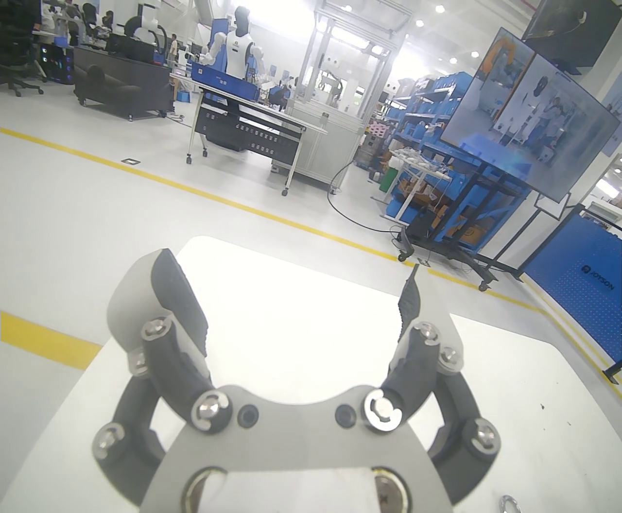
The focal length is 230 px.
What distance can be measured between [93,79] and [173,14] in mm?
2253

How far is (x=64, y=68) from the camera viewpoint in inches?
116.35

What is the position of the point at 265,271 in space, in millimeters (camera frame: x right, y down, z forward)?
(-68, 29, 441)

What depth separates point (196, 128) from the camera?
2212mm

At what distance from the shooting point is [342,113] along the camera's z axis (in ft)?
9.312

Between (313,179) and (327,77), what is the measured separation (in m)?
1.280

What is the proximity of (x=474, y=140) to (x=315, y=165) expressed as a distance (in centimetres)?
174.8

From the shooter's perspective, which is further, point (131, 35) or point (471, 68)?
point (471, 68)

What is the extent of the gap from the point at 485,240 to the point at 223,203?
3023 mm

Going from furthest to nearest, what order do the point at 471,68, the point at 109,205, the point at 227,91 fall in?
the point at 471,68 > the point at 227,91 > the point at 109,205

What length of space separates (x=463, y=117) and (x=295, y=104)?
1815 mm

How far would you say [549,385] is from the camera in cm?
46.8

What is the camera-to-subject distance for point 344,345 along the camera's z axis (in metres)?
0.375

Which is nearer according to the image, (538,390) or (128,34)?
(538,390)

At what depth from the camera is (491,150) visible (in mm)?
1823

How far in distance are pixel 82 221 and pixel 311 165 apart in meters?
2.448

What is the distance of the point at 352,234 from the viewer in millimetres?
2358

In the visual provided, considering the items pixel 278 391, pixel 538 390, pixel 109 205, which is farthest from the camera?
pixel 109 205

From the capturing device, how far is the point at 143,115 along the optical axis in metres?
3.028

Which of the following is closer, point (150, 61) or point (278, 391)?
point (278, 391)

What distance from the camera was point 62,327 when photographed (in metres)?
0.821

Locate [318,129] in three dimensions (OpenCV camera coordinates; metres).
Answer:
(0.168, -1.304, 2.372)

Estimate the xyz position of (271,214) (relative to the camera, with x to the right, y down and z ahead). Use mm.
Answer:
(-271, -372, 2090)
